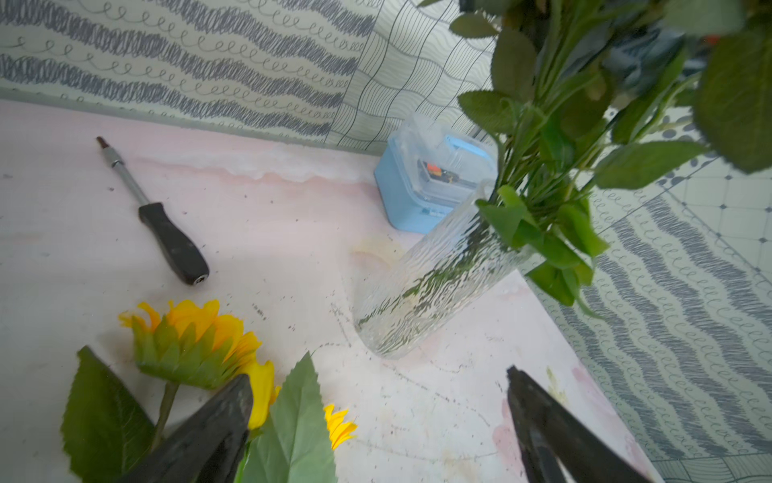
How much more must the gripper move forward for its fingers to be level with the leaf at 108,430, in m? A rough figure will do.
~0.03m

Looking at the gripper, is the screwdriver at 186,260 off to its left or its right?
Left

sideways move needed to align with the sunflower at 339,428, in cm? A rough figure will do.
3cm left

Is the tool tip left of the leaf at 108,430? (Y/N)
N

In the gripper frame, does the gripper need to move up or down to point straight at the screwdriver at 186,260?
Down

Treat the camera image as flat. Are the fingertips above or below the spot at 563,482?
Above

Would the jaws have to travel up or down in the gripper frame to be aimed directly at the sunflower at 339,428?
Down

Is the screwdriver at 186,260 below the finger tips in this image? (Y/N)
N

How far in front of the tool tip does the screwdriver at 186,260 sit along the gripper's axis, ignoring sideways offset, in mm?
~144mm

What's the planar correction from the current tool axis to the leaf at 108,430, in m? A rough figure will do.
0.16m left and 0.08m down

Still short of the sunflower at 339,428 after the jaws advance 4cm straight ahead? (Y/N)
Y

